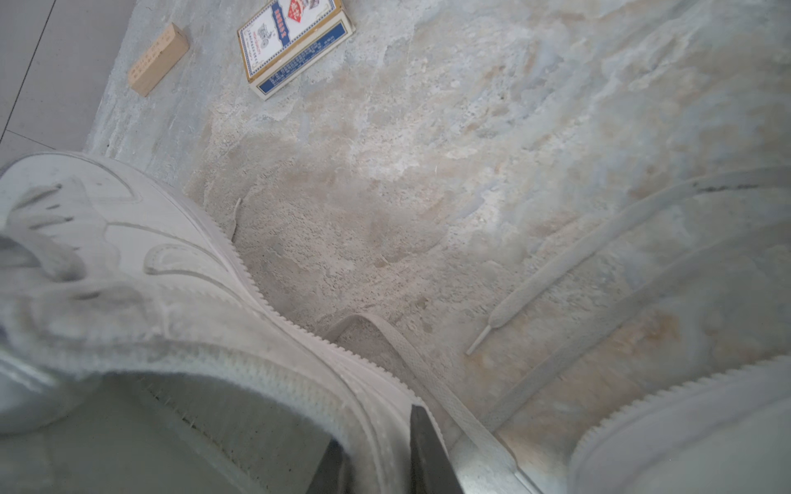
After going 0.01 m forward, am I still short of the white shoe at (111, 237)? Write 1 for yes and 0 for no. 1
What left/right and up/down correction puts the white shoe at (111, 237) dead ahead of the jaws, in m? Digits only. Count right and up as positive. (-0.092, 0.053)
